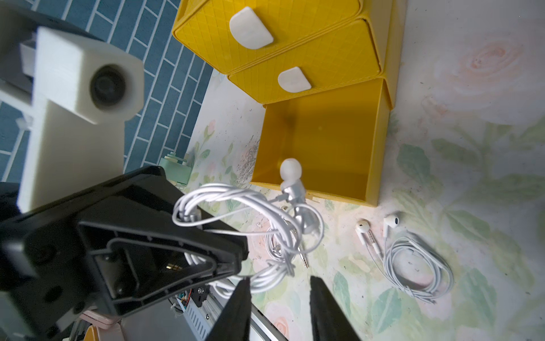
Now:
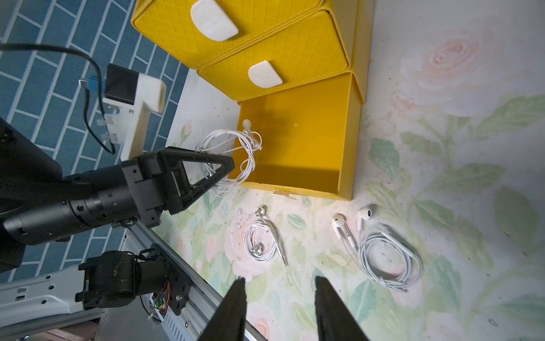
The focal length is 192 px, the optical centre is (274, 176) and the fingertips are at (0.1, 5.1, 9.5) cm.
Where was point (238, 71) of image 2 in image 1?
[267, 77]
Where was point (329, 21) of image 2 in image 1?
[365, 29]
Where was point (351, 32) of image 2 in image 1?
[385, 37]
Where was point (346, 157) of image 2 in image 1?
[374, 165]
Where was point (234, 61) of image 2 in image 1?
[265, 67]
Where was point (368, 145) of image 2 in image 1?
[396, 151]
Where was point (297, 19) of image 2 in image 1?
[333, 28]
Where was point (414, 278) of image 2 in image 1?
[444, 290]
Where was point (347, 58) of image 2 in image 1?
[379, 64]
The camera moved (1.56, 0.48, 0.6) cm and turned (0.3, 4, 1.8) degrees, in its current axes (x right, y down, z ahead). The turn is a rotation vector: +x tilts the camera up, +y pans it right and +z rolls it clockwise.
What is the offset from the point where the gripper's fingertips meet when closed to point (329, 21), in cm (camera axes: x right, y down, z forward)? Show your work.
Match in image 1: (365, 29)
Lens distortion: small
Corrected for the turn = (365, 29) rotated by (-0.3, -4, -1.8) degrees = (344, 32)
Shift in x = 344 − 329 = 15 px
Pixels from centre = 344 − 274 = 70 px
Depth = (focal length × move right − pixels from centre × move ahead) ÷ shift = (192 × 1.56 − 70 × 0.6) ÷ 15 = (299.52 − 42) ÷ 15 = 257.52 ÷ 15 = 17.2 cm
Right of the camera ≈ 4.9 cm
Down from the camera ≈ -13.0 cm
From the fingertips = (right, down, depth) − fingertips = (4.9, -13.0, 17.2) − (0.1, 5.1, 9.5) = (4.8, -18.1, 7.7) cm
Between the fingers? no
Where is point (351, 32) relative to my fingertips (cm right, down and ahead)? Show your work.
Match in image 1: (385, 37)
Lens distortion: small
Corrected for the turn = (385, 37) rotated by (-0.3, -4, -1.8) degrees = (363, 40)
Shift in x = 363 − 351 = 12 px
Pixels from centre = 363 − 274 = 89 px
Depth = (focal length × move right − pixels from centre × move ahead) ÷ shift = (192 × 1.56 − 89 × 0.6) ÷ 12 = (299.52 − 53.4) ÷ 12 = 246.12 ÷ 12 = 20.5 cm
Right of the camera ≈ 8.2 cm
Down from the camera ≈ -14.4 cm
From the fingertips = (right, down, depth) − fingertips = (8.2, -14.4, 20.5) − (0.1, 5.1, 9.5) = (8.1, -19.5, 11.0) cm
Between the fingers? no
